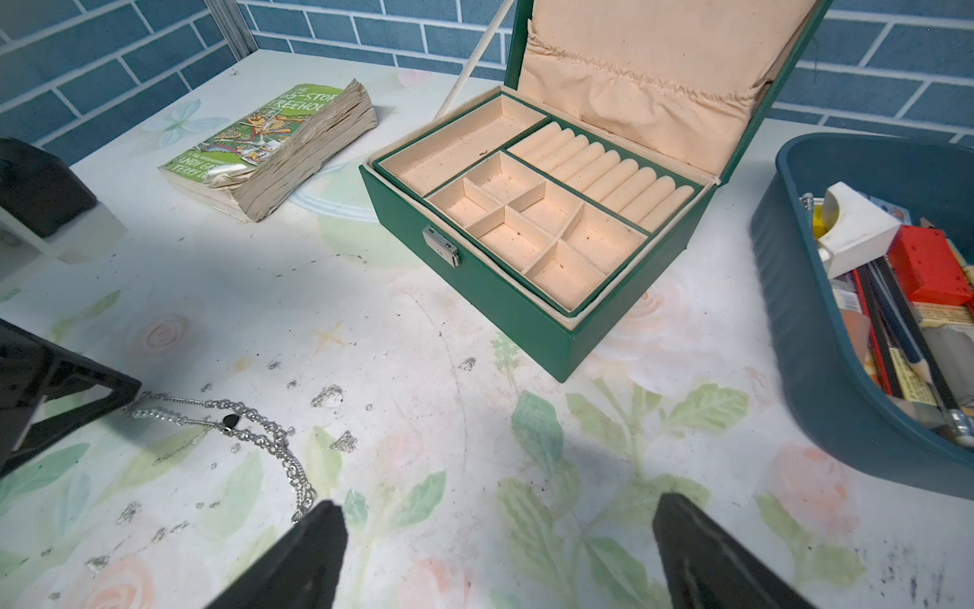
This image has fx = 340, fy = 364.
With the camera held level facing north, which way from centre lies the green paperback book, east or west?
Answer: west
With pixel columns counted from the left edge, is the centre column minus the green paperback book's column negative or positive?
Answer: positive
